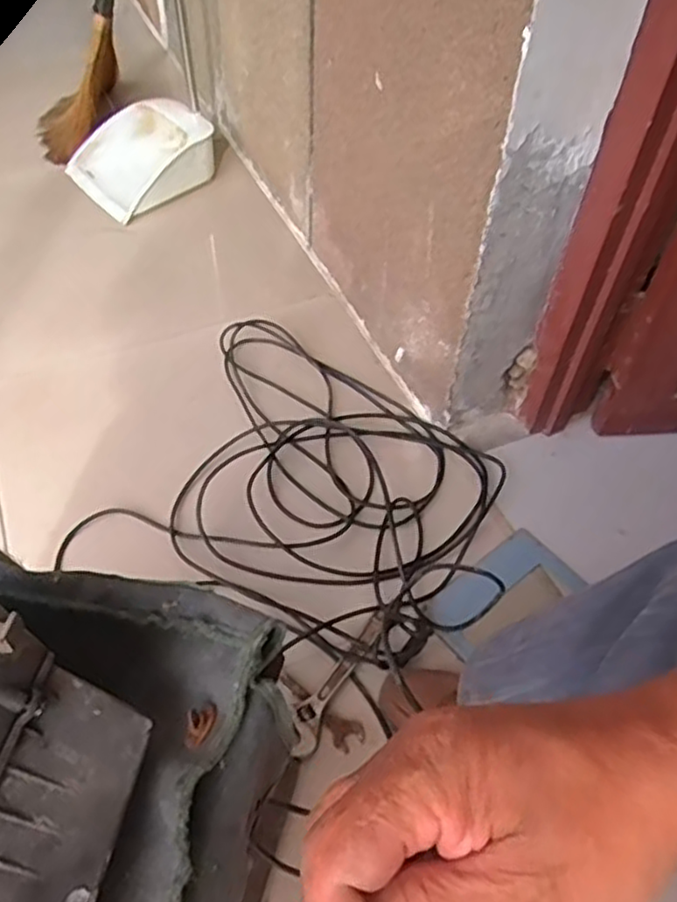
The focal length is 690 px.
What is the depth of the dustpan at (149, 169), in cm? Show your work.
Edge pixels: (80, 189), (210, 122)
Actual size ~ 29.1 cm
Apparent size = sqrt((210 - 80)**2 + (189 - 122)**2) = 146 px
Depth = focal length * actual size / apparent size = 690 * 29.1 / 146 = 137.5 cm
